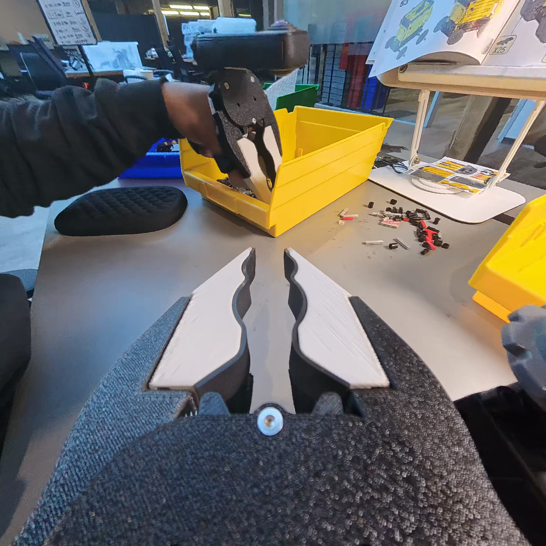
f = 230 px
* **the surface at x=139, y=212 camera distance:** 34 cm.
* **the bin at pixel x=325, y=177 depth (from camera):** 32 cm.
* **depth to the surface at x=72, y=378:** 19 cm.
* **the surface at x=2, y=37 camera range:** 379 cm.
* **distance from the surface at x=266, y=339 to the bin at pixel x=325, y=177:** 24 cm.
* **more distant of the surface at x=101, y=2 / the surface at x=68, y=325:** The surface at x=101, y=2.
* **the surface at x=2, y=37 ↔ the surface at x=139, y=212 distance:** 668 cm.
